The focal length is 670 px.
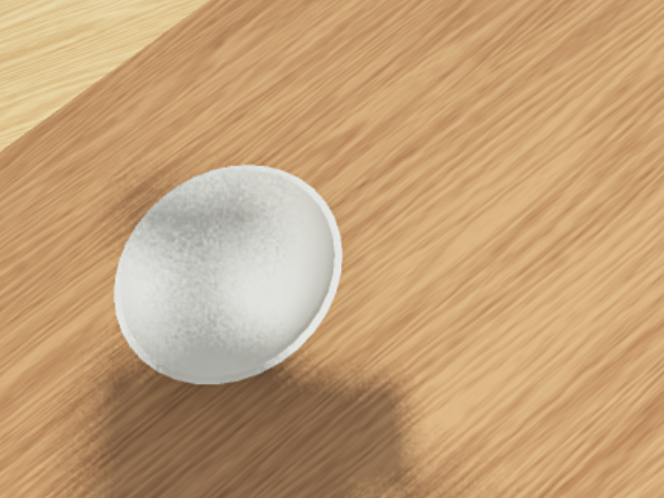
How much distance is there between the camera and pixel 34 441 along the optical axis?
0.287 metres

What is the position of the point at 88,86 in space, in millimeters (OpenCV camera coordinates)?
(-143, -95, 383)

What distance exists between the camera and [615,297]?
0.264m

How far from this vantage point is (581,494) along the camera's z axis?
0.236 metres

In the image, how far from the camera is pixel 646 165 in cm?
28.6

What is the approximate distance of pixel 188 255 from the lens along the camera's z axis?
308 mm

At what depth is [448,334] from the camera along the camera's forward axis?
0.271 meters

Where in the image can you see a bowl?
[228,274]

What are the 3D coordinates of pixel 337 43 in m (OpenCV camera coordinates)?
(0.003, -0.109, 0.354)

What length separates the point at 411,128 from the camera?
32.0cm

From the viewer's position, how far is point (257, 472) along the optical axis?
0.859ft
